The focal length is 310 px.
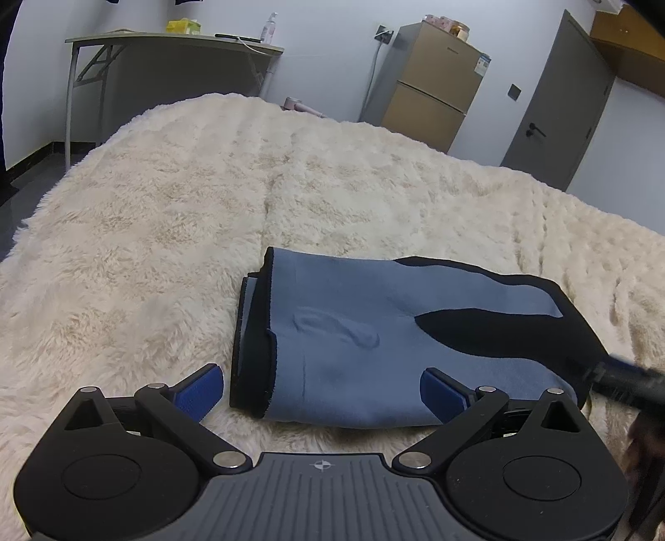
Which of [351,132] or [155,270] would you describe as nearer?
[155,270]

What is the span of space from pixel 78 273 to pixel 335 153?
42.7 centimetres

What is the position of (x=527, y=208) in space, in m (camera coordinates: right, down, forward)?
(0.530, -0.229, 0.657)

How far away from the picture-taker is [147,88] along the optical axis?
115.8cm

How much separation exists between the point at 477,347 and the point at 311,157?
1.157 ft

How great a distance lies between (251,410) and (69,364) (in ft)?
0.35

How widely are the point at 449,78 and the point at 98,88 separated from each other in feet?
5.75

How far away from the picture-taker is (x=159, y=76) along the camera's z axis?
113.2 cm

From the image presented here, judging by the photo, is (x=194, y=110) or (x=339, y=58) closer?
(x=194, y=110)

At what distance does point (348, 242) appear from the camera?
32.1 centimetres

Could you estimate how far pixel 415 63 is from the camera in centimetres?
99.1

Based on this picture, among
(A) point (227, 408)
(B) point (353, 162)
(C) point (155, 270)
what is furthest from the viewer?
(B) point (353, 162)

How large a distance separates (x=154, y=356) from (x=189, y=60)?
1641mm

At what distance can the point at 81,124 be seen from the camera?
45.88 inches

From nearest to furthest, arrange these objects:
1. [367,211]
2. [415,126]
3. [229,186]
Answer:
[229,186]
[367,211]
[415,126]

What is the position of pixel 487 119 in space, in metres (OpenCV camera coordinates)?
(1.023, -1.101, 1.504)

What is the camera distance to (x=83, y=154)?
1.29 meters

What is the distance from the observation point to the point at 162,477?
0.166ft

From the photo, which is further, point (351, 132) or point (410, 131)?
point (410, 131)

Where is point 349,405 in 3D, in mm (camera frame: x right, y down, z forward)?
(15, 57, 157)

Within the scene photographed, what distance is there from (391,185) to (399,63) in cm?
107.0

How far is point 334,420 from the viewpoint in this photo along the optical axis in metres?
0.16

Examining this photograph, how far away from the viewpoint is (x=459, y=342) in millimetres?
226
